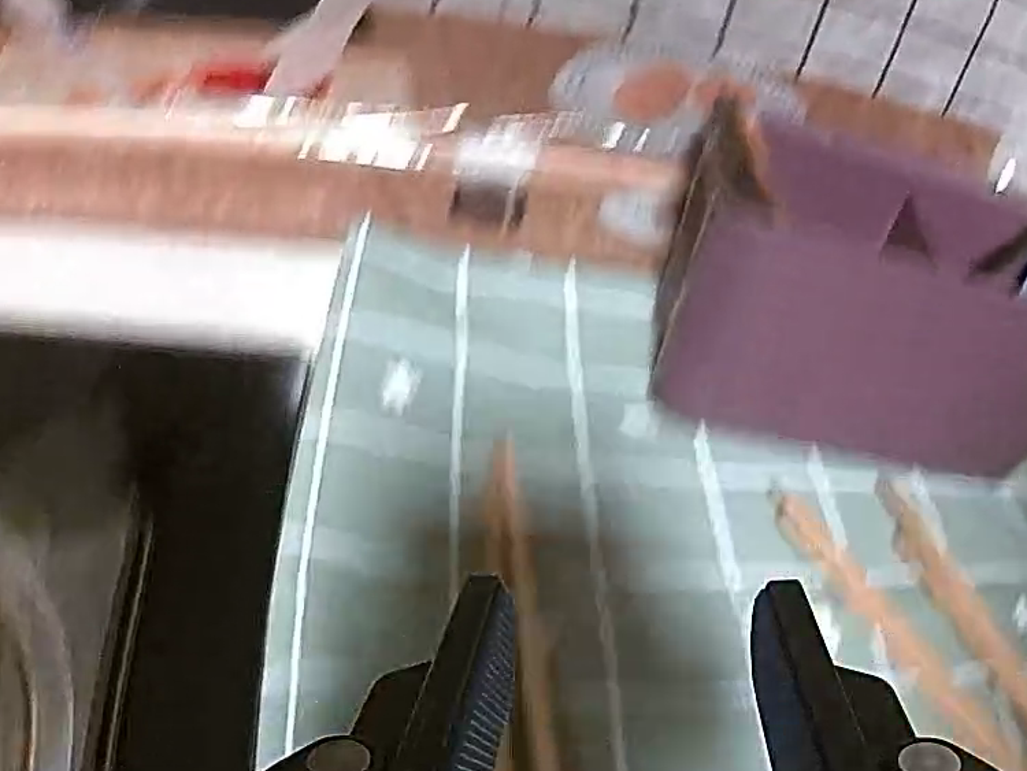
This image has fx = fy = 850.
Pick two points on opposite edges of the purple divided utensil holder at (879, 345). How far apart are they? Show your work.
Actual span ≈ 13.2 cm
Edges: (864, 460), (923, 160)
Apparent span = sqrt((923 - 864)^2 + (460 - 160)^2) = 306 px
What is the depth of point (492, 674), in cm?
10.3
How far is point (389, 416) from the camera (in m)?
0.30
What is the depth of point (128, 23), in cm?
28.9
